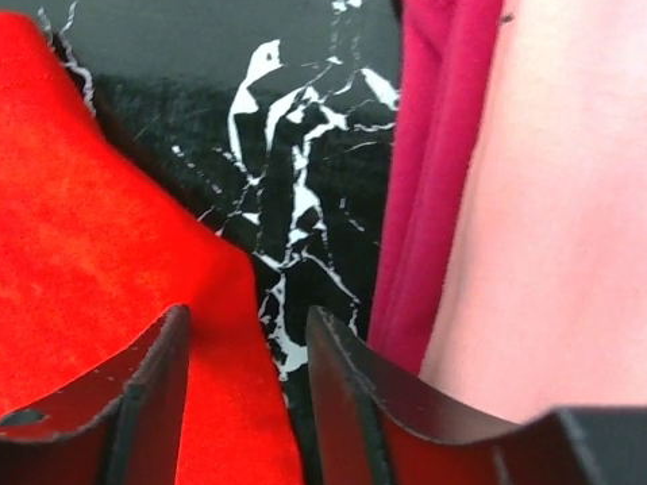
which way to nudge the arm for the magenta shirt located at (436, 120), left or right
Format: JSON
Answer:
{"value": "right"}
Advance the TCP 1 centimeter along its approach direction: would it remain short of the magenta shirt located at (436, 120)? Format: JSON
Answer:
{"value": true}
